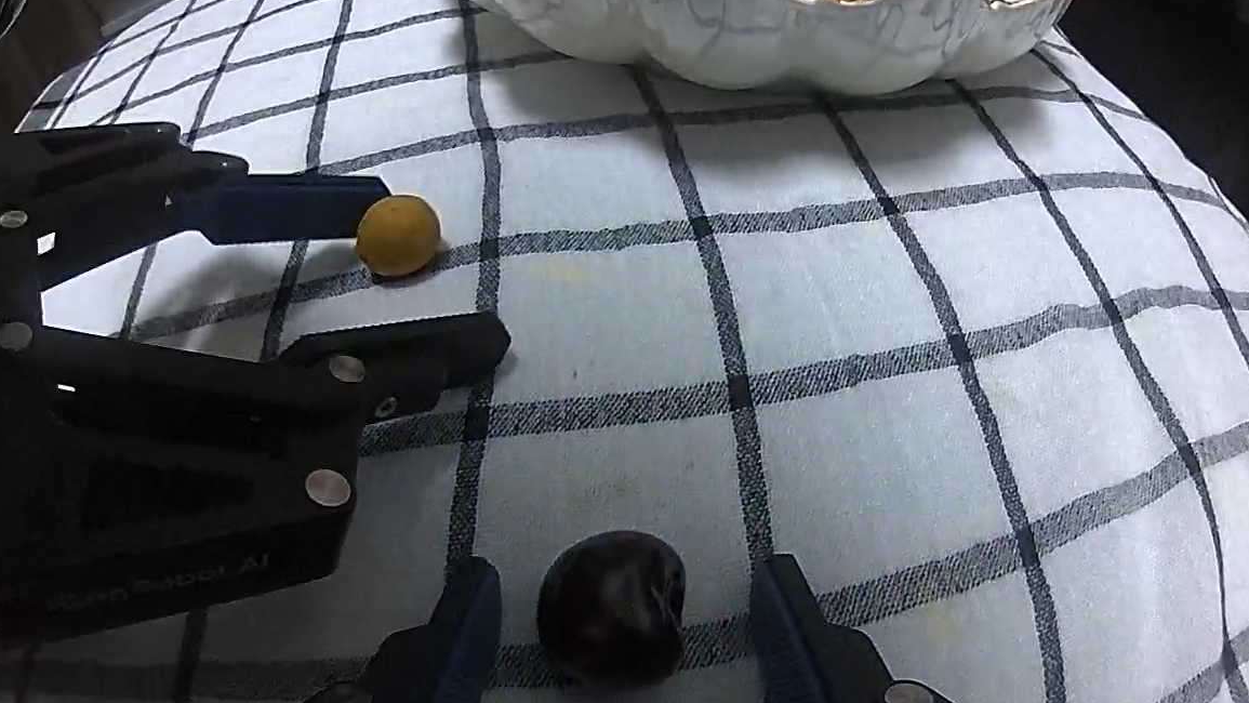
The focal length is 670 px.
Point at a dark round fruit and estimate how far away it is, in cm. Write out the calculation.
Pixel: (613, 593)
Edges: (537, 609), (681, 609)
Span in pixels = 681 - 537 = 144 px
Real span ≈ 2.5 cm
Depth = focal length * real span / span in pixels = 670 * 2.5 / 144 = 11.6 cm
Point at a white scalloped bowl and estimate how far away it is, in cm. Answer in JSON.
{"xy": [733, 16], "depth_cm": 15.0}
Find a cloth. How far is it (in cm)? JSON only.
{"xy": [968, 348], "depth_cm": 15.5}
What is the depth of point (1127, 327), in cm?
15.5
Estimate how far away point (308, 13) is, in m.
0.269
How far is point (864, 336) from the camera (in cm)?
15.8
